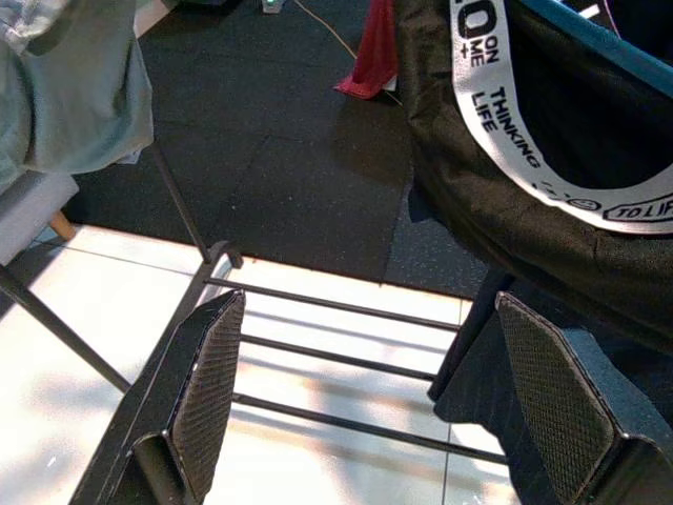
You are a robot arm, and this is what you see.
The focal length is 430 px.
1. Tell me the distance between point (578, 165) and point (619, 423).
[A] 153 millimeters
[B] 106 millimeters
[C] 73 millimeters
[A] 153 millimeters
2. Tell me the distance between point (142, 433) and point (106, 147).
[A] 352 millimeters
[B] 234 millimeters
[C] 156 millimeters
[A] 352 millimeters
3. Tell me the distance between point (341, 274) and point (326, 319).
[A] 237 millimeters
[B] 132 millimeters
[B] 132 millimeters
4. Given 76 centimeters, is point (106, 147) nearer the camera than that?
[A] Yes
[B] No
[A] Yes
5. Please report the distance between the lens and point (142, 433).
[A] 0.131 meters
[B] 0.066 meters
[B] 0.066 meters
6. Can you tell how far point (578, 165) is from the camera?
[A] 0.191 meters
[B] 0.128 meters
[A] 0.191 meters
